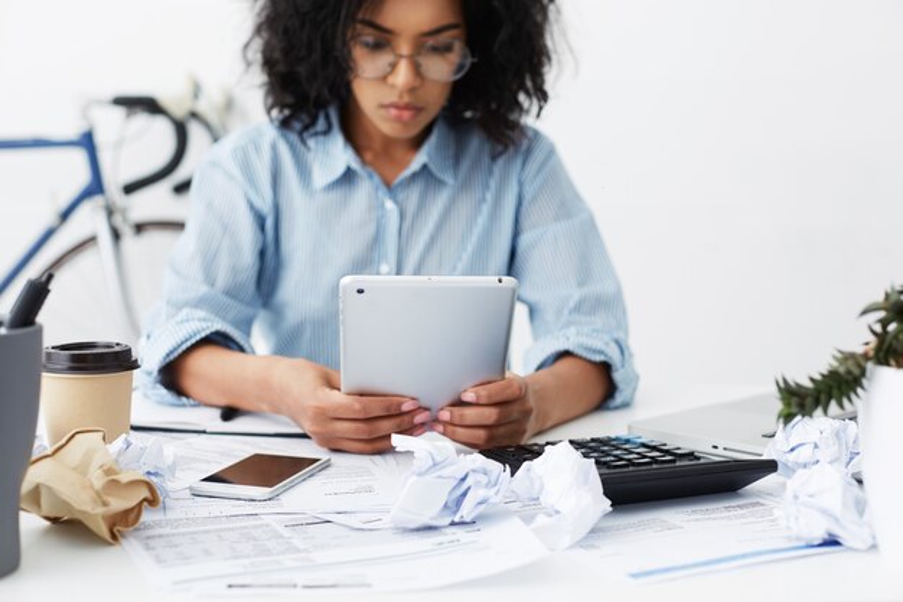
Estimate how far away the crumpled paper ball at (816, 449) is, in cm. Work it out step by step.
Edges: (763, 454), (860, 452)
Physical span parallel to the image plane ≈ 7.2 cm
Apparent span = sqrt((860 - 763)^2 + (454 - 452)^2) = 97 px
Focal length ≈ 1020 px
Distance from the camera = focal length * physical span / apparent span = 1020 * 7.2 / 97 = 75.7 cm
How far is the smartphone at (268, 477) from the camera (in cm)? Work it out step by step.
Edges: (190, 491), (330, 459)
Physical span parallel to the image plane ≈ 11.0 cm
Apparent span = sqrt((330 - 190)^2 + (491 - 459)^2) = 144 px
Distance from the camera = focal length * physical span / apparent span = 1020 * 11.0 / 144 = 77.9 cm
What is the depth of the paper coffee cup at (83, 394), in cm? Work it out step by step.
Edges: (107, 341), (107, 443)
Physical span parallel to the image plane ≈ 8.5 cm
Apparent span = 443 - 341 = 102 px
Distance from the camera = focal length * physical span / apparent span = 1020 * 8.5 / 102 = 85.0 cm
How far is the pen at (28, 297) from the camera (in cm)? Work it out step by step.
Edges: (47, 270), (17, 329)
Physical span parallel to the image plane ≈ 3.7 cm
Apparent span = sqrt((47 - 17)^2 + (329 - 270)^2) = 66 px
Distance from the camera = focal length * physical span / apparent span = 1020 * 3.7 / 66 = 57.2 cm
